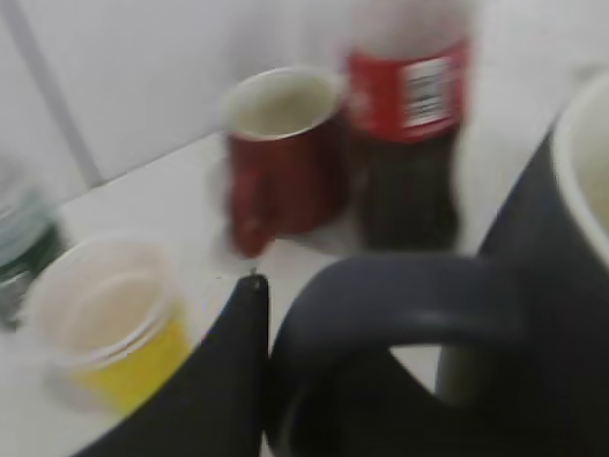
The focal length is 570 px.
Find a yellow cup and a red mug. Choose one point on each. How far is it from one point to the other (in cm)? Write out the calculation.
Yellow cup: at (104, 319), depth ~ 28.2 cm
Red mug: at (283, 113), depth ~ 37.9 cm
Gap in the image plane ~ 14.3 cm
Depth gap = 37.9 - 28.2 = 9.7 cm
Straight-line distance = sqrt(gap in the image plane**2 + depth gap**2) = sqrt(14.3**2 + 9.7**2) = 17.3 cm
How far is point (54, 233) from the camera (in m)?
0.325
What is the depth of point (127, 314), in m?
0.286
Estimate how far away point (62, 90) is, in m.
0.410
